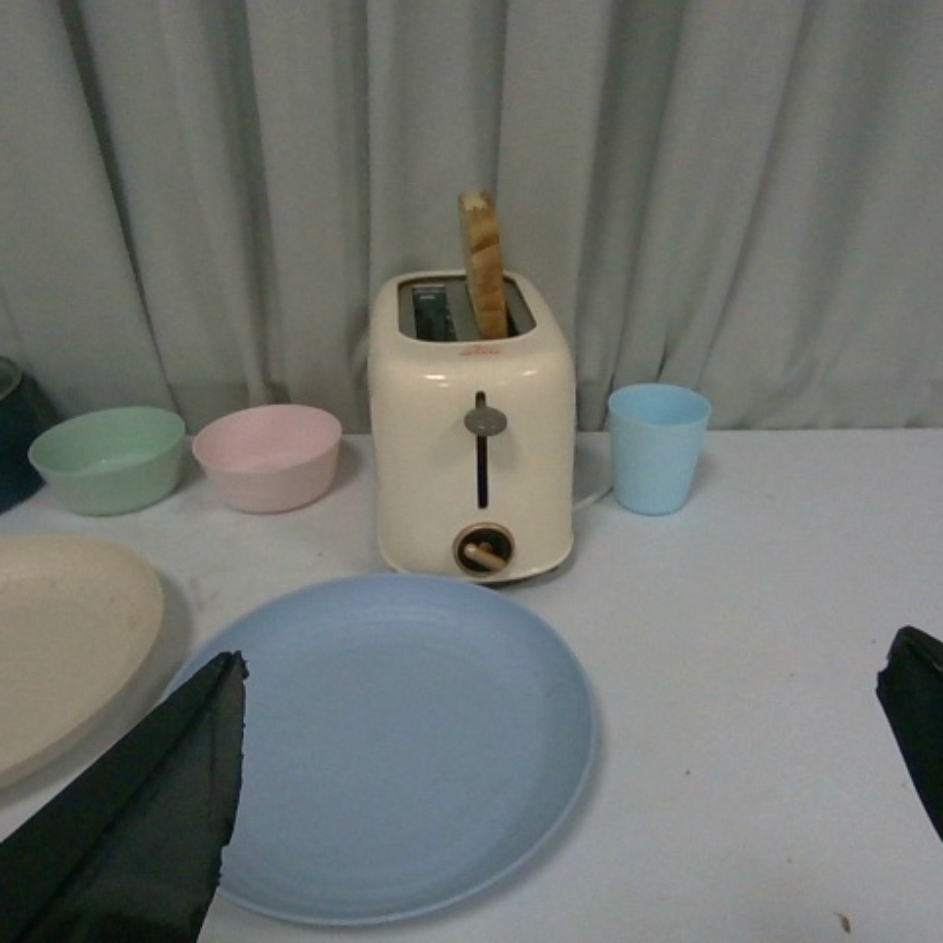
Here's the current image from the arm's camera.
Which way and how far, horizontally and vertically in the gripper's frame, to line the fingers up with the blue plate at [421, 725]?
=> Left: 3.4 centimeters / down: 26.0 centimeters.
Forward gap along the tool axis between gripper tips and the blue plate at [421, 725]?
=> Roughly 22.6 centimeters.
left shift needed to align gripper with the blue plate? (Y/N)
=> Y
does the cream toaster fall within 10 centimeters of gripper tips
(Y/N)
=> N
